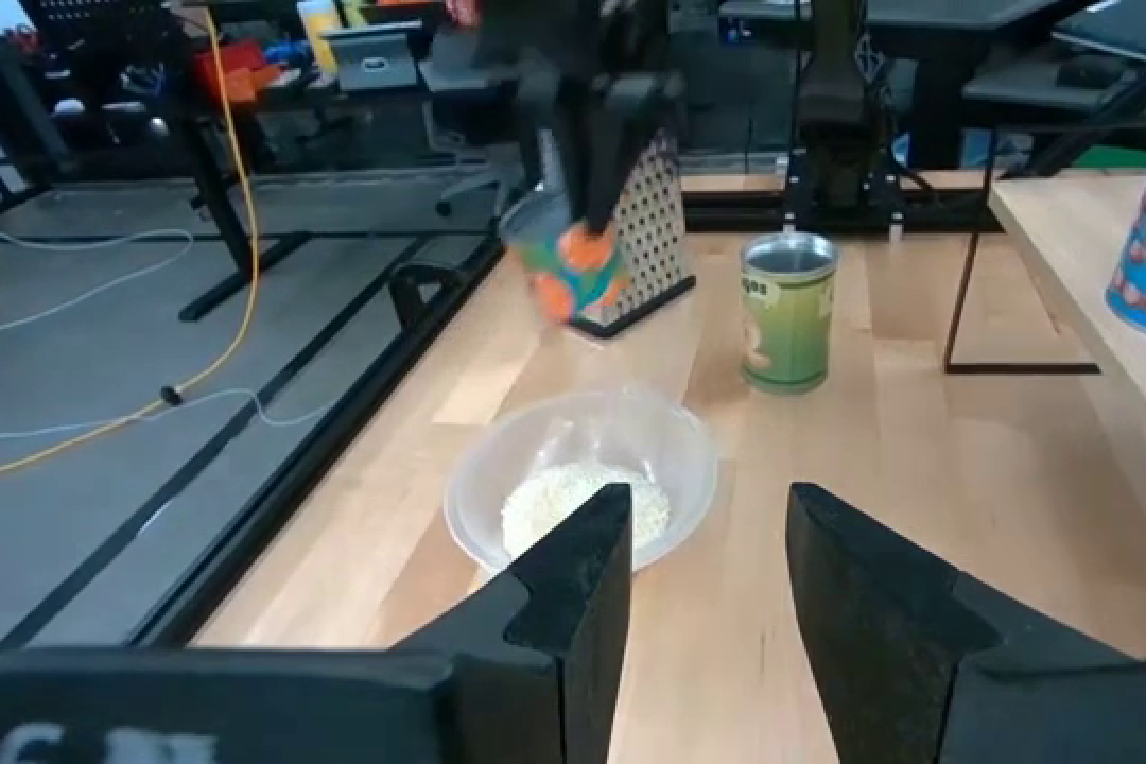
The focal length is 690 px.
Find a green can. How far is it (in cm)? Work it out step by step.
Position in the image: (790, 262)
Edge pixels: (779, 391), (792, 234)
Size in pixels = √((792 − 779)² + (391 − 234)²) = 158 px
Real size ≈ 11.5 cm
Depth = focal length × real size ÷ size in pixels = 690 × 11.5 ÷ 158 = 50.2 cm
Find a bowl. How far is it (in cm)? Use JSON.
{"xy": [624, 427], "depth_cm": 45.5}
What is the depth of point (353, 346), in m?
2.37
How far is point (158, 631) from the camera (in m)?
0.37
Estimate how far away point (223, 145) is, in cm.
293.3
